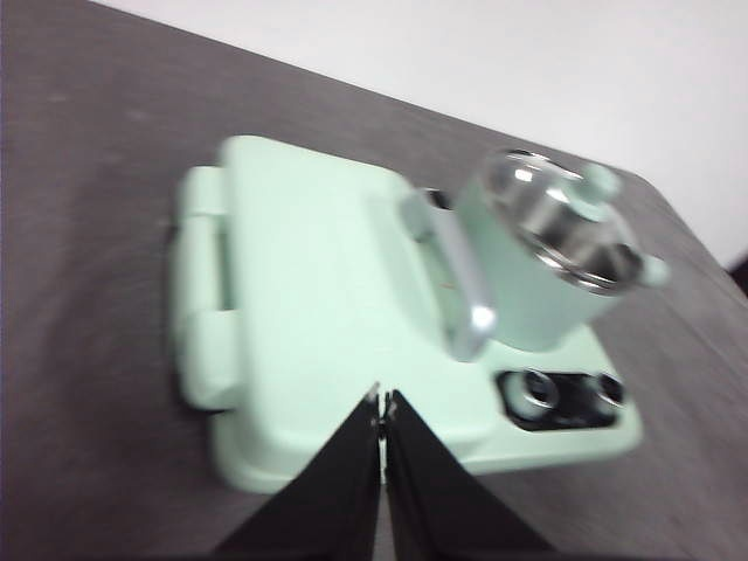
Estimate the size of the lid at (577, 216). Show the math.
Real span ≈ 14.9 cm
Opposite edges: (508, 150), (639, 274)
Apparent span = sqrt((639 - 508)^2 + (274 - 150)^2) = 180 px
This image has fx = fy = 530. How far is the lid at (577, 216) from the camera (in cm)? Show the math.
Distance = focal length * real span / apparent span = 530 * 14.9 / 180 = 43.9 cm
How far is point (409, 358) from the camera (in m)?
0.33
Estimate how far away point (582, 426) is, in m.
0.41
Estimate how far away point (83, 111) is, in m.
0.47
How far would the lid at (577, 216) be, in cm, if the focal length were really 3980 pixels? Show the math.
Distance = focal length * real span / apparent span = 3980 * 14.9 / 180 = 329.5 cm
